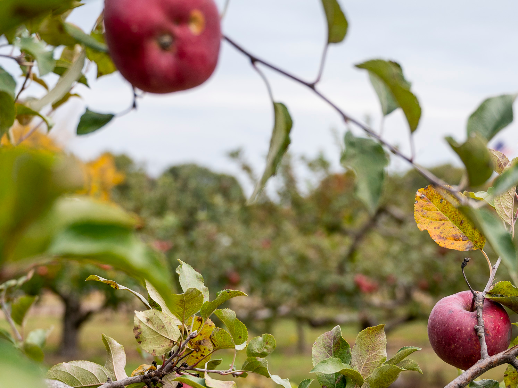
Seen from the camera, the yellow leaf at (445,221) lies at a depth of 74.7 cm.
